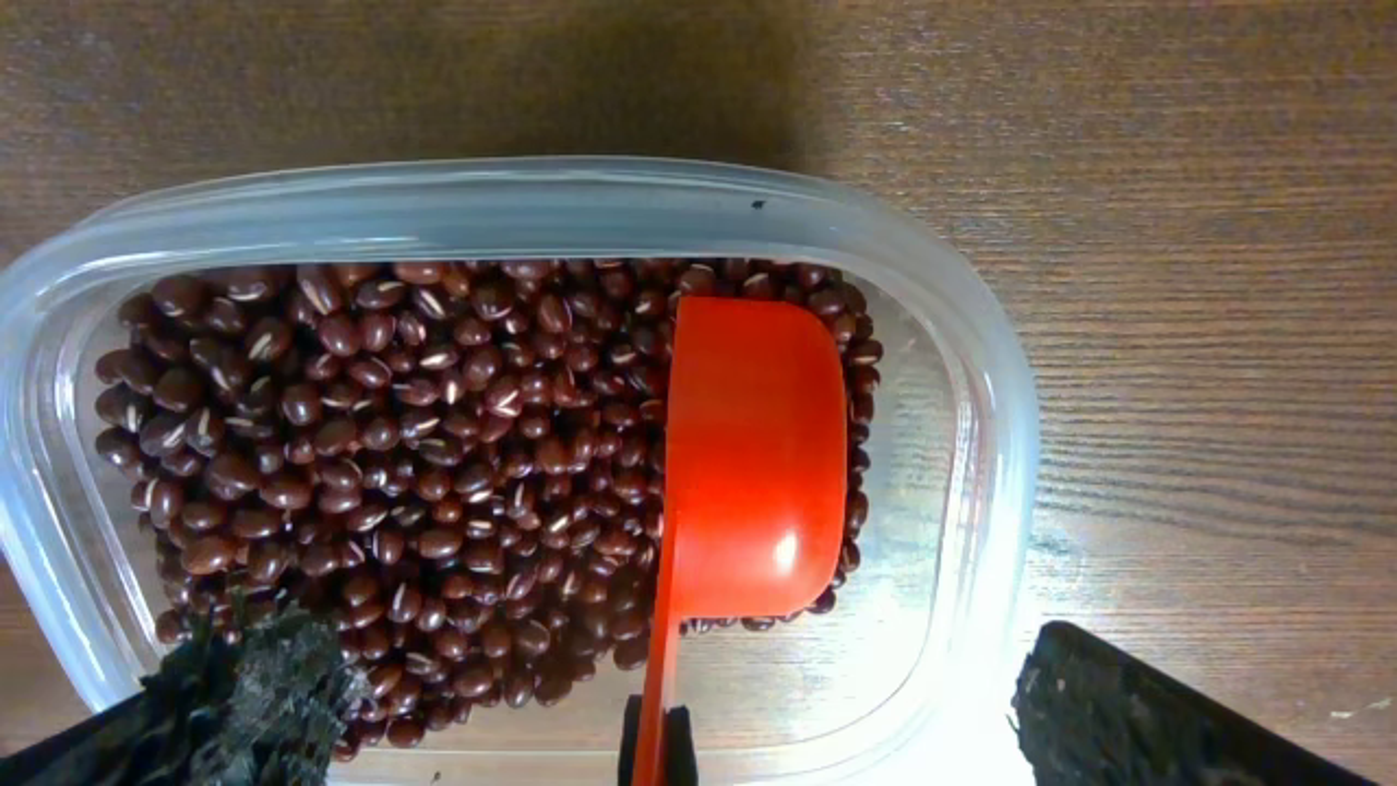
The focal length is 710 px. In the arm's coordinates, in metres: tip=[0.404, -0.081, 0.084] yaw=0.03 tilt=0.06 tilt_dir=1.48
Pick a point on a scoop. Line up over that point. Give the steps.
Scoop: at (754, 429)
Spot straight below the gripper: (691, 560)
Gap right in the image ≈ 0.011 m
Gap up in the image ≈ 0.021 m
Image right, in the arm's axes = (cos(yaw), sin(yaw)) = (cos(0.03), sin(0.03)) = (1.000, 0.030)
Image up, in the arm's axes = (-sin(yaw), cos(yaw)) = (-0.030, 1.000)
Move = gap right × image right + gap up × image up = 0.011 × (1.000, 0.030) + 0.021 × (-0.030, 1.000) = (0.010, 0.021) m
Target = tip + move = (0.404, -0.081) + (0.010, 0.021) = (0.414, -0.060) m
Length of the move = √(0.010² + 0.021²) = 0.023 m
Lined up before moving (within 0.02 m)? 0.023 ≥ 0.02, so no
